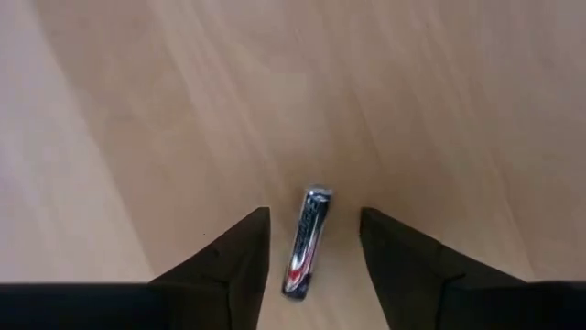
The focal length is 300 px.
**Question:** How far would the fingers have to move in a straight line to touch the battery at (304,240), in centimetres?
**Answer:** 1.1 cm

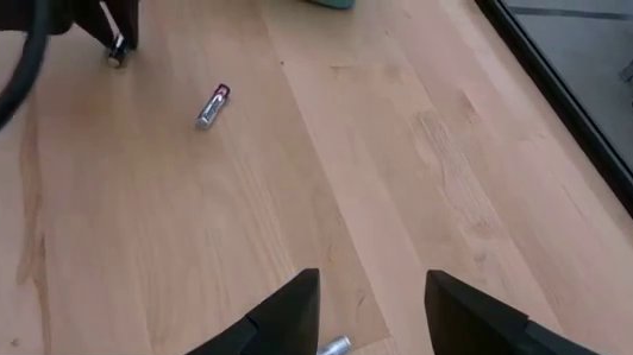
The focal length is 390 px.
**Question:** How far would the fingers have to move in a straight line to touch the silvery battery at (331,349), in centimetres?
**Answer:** 14.6 cm

